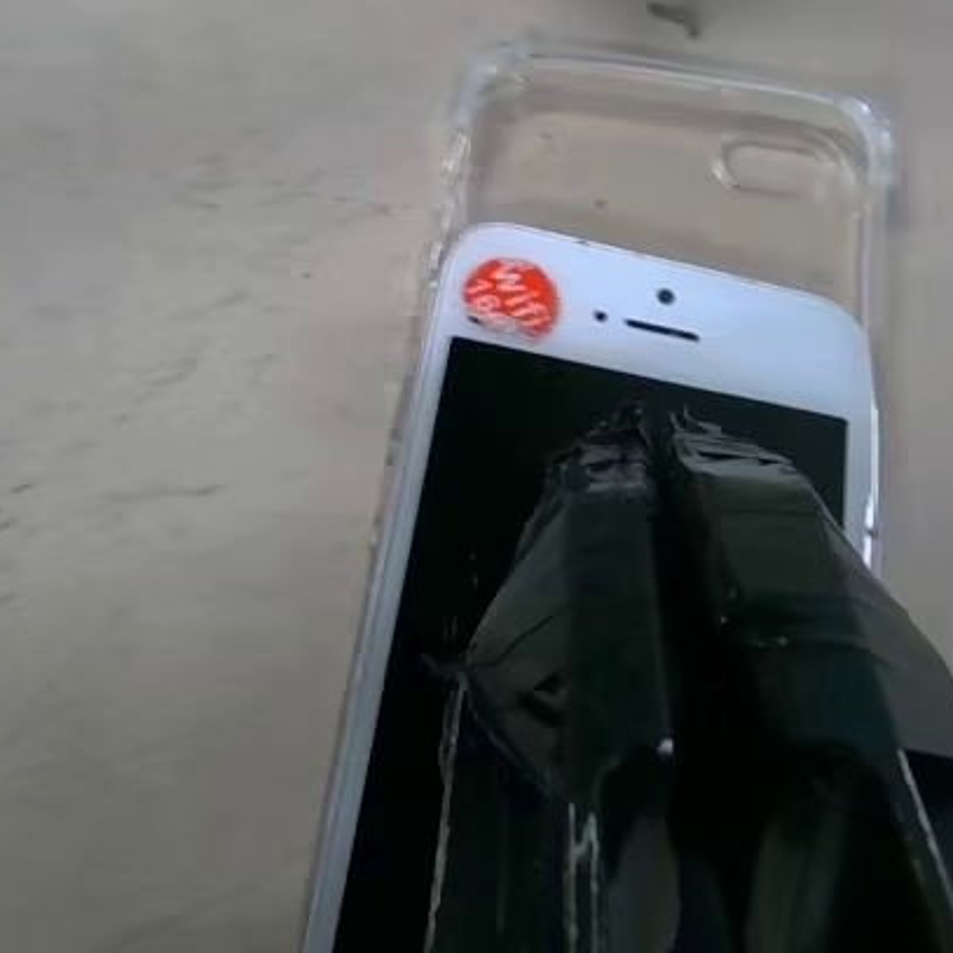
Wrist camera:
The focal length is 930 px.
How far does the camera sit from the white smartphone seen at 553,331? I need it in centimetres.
10.7
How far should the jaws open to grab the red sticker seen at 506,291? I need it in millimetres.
11
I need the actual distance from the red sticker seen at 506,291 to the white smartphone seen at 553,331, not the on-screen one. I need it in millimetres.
7
